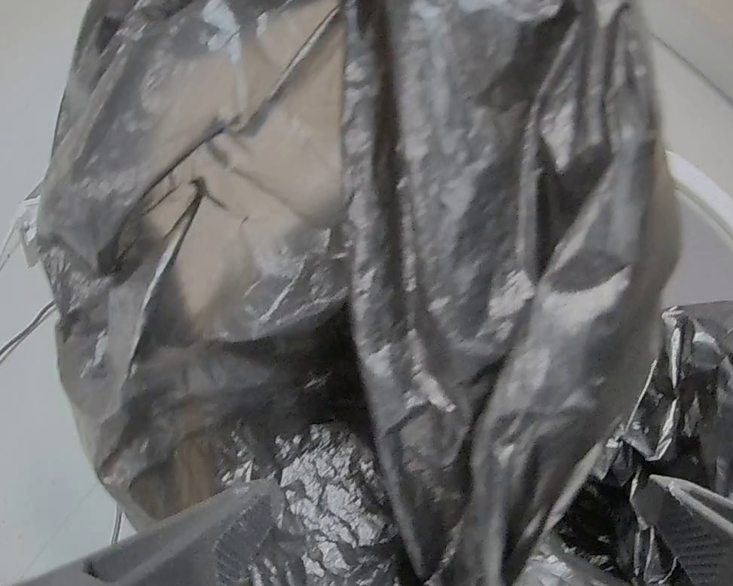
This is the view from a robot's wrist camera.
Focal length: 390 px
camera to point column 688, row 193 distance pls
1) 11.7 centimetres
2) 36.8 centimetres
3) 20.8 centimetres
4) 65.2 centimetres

1)

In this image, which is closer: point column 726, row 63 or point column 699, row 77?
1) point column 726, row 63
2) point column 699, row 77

1)

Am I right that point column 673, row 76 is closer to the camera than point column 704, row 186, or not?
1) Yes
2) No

2)

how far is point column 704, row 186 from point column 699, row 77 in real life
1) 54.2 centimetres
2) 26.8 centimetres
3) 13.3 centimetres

1)

